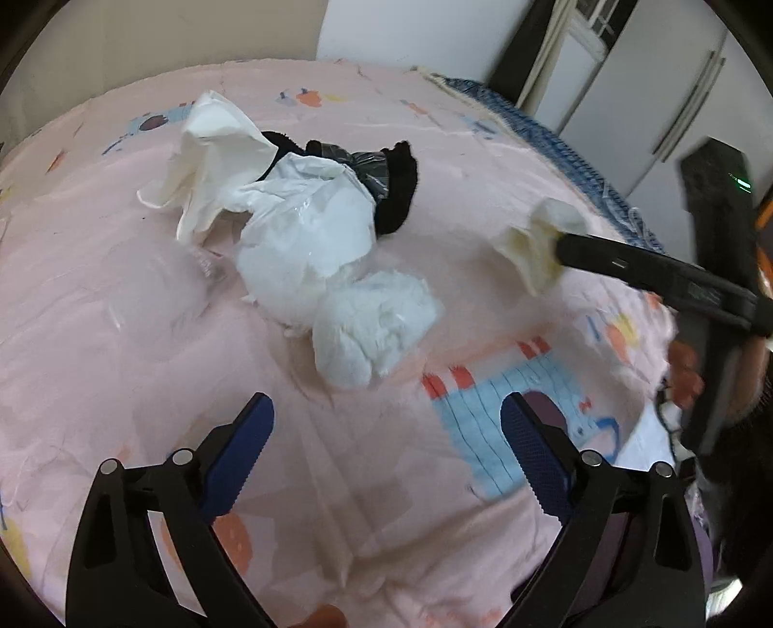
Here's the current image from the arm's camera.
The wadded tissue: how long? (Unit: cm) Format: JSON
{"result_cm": 6.4}
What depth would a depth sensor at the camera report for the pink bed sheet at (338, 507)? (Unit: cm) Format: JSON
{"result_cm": 11.1}
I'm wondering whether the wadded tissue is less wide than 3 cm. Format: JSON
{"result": false}
